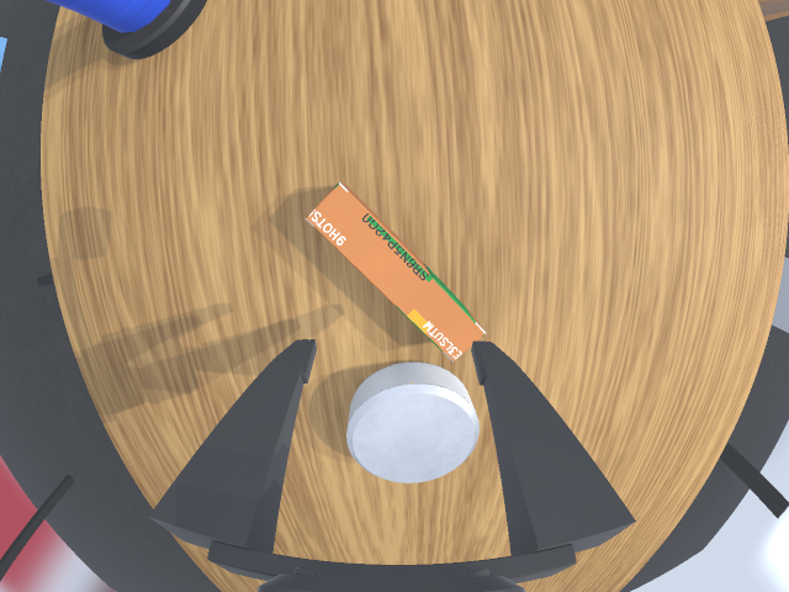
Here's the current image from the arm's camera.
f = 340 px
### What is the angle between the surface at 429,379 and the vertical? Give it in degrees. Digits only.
1

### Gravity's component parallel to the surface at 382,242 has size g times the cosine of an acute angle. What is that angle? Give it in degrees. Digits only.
90

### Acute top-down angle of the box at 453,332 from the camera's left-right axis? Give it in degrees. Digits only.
46

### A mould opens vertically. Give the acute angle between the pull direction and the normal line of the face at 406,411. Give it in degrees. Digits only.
0

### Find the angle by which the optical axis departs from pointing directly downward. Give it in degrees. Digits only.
17

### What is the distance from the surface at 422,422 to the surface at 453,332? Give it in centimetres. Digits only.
6

